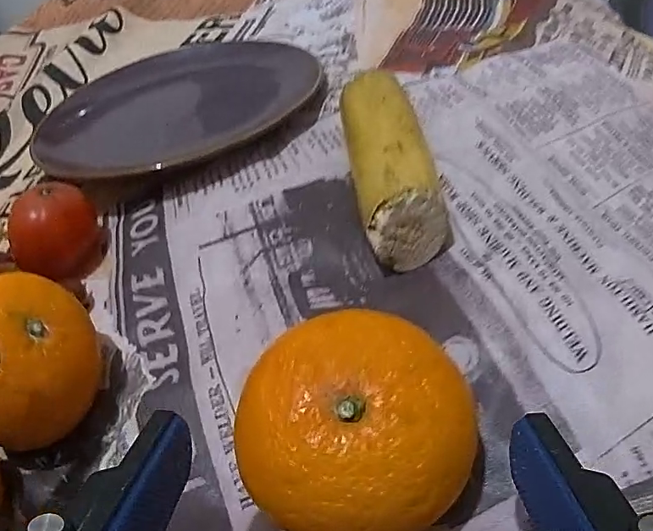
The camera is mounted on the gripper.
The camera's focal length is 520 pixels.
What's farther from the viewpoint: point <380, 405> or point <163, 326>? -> point <163, 326>
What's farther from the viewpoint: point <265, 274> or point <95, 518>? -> point <265, 274>
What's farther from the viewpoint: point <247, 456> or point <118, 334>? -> point <118, 334>
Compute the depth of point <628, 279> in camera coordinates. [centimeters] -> 17.9 centimeters
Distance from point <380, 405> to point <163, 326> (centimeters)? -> 11.5 centimeters
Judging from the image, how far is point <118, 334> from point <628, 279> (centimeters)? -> 20.5 centimeters
